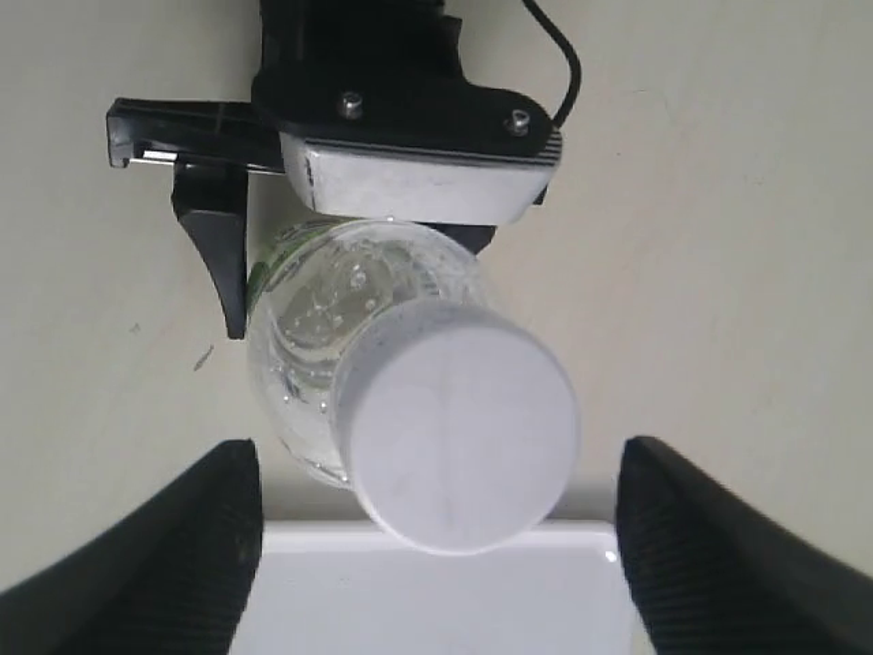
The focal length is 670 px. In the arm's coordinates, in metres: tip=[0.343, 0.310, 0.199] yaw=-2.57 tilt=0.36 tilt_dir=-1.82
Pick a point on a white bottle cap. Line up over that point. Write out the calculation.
White bottle cap: pixel (456, 412)
Going straight down, the gripper lands at: (442, 490)
Error right in the image ≈ -0.001 m
Error up in the image ≈ 0.016 m
Image right, in the arm's axes = (cos(yaw), sin(yaw)) = (cos(-2.57), sin(-2.57)) = (-0.841, -0.541)
Image up, in the arm's axes = (-sin(yaw), cos(yaw)) = (0.541, -0.841)
Move = error right * image right + error up * image up = -0.001 * (-0.841, -0.541) + 0.016 * (0.541, -0.841) = (0.009, -0.013) m
Goal = tip + move = (0.343, 0.310) + (0.009, -0.013) = (0.352, 0.297) m
Length of the move = sqrt(0.009^2 + (-0.013)^2) = 0.016 m
Lined up before the move (within 0.02 m)? 0.016 < 0.02, so yes
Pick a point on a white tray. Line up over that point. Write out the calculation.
White tray: pixel (341, 590)
Going straight down, the gripper lands at: (442, 490)
Error right in the image ≈ 0.018 m (measured parallel to the ground, though from here the point appears left of the landing spot)
Error up in the image ≈ -0.141 m
Image right, in the arm's axes = (cos(yaw), sin(yaw)) = (cos(-2.57), sin(-2.57)) = (-0.841, -0.541)
Image up, in the arm's axes = (-sin(yaw), cos(yaw)) = (0.541, -0.841)
Move = error right * image right + error up * image up = 0.018 * (-0.841, -0.541) + (-0.141) * (0.541, -0.841) = (-0.091, 0.109) m
Goal = tip + move = (0.343, 0.310) + (-0.091, 0.109) = (0.252, 0.419) m
Length of the move = sqrt((-0.091)^2 + 0.109^2) = 0.142 m
Lined up before the move (within 0.02 m)? 0.142 >= 0.02, so no
